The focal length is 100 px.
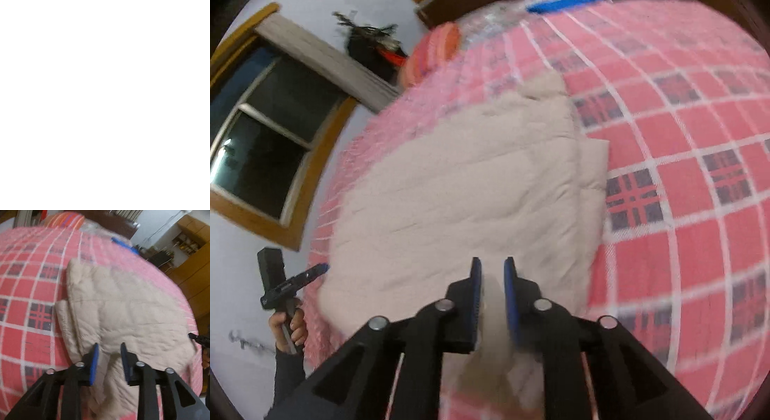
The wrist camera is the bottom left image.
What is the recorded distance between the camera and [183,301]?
58.9cm

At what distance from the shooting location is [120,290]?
0.196 metres

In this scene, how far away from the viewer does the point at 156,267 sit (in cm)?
180.4

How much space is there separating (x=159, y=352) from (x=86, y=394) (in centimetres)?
15.6

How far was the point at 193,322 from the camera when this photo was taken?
1.788 feet

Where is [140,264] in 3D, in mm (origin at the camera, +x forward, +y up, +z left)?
(426, 251, -172)

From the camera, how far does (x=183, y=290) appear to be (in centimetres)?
133.9

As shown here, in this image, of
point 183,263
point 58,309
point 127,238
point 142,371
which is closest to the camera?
point 142,371

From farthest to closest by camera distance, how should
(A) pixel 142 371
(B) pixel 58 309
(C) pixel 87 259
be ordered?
(C) pixel 87 259, (B) pixel 58 309, (A) pixel 142 371

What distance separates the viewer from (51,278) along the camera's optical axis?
16.4 cm

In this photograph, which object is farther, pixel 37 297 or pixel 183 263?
pixel 183 263

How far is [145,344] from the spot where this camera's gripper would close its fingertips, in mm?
75

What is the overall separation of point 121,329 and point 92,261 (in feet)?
0.689

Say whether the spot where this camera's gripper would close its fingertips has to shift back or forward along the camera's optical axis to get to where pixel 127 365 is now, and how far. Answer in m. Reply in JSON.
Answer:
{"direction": "back", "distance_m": 0.049}

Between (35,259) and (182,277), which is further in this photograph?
(182,277)

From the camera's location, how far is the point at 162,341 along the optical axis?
0.184m

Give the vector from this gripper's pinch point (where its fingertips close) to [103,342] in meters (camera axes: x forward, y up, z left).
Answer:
(0.003, 0.004, 0.008)

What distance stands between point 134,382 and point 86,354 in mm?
54

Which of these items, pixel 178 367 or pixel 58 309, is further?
pixel 178 367

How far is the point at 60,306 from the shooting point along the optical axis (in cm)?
13.3

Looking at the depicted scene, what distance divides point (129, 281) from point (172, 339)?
0.189 m

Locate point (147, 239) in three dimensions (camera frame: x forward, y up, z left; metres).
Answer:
(1.957, 2.105, -1.135)

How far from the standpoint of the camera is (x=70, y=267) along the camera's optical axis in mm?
166

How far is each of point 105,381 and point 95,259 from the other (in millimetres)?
297

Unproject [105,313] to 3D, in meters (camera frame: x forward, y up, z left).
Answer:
(0.149, 0.003, 0.000)

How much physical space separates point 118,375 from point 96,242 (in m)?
0.448

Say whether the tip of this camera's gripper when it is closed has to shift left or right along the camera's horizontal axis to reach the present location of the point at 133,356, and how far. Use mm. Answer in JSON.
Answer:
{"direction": "right", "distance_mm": 23}
